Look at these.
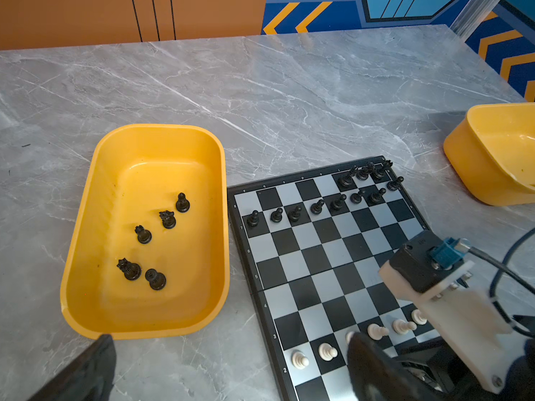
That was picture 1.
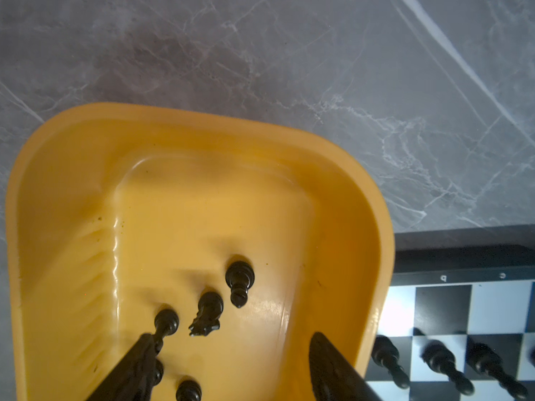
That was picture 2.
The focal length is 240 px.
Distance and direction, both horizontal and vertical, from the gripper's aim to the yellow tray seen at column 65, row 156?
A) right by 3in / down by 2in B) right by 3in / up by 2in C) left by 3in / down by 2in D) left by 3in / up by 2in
D) left by 3in / up by 2in
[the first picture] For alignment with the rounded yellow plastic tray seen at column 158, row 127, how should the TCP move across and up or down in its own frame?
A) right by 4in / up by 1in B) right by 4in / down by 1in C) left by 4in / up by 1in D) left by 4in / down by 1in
C) left by 4in / up by 1in
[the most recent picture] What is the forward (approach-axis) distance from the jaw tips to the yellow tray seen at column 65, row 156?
2in
